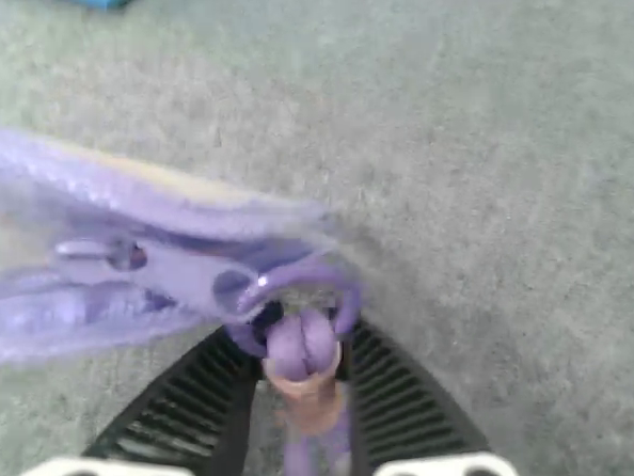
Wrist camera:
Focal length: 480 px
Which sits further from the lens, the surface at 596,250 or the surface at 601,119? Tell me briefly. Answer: The farther one is the surface at 601,119.
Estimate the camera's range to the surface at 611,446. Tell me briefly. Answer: The depth is 19.5 centimeters.
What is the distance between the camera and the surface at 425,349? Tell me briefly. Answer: 23.0 centimeters from the camera.
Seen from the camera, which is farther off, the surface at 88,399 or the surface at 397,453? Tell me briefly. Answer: The surface at 88,399 is the farther one.
